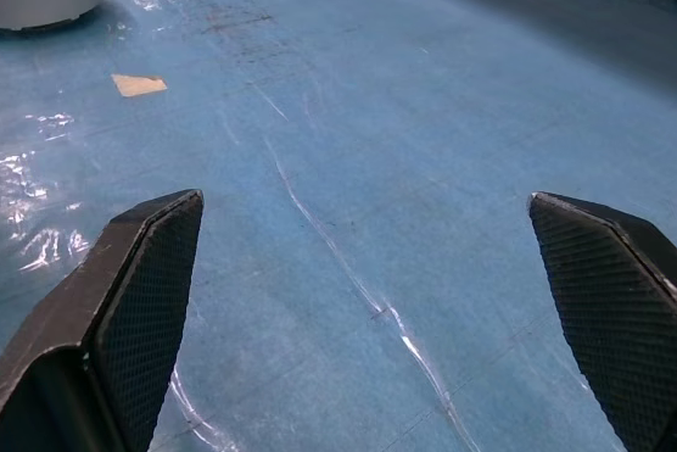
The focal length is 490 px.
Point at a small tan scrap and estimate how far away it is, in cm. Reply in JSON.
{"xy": [138, 84], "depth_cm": 29.7}
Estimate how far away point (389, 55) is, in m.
0.343
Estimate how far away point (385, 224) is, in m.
0.216
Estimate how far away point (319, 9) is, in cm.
40.1
